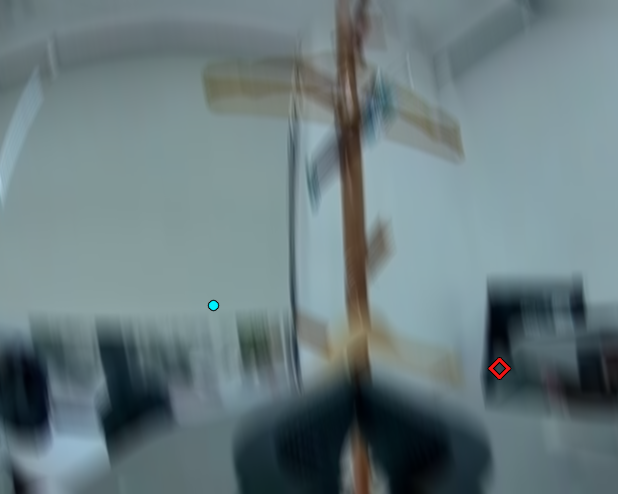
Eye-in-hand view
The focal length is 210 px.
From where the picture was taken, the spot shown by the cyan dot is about nine hundred sixteen millimetres away.
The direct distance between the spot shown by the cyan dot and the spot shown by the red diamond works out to one thousand two hundred seventy-nine millimetres.
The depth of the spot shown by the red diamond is five hundred eighty-four millimetres.
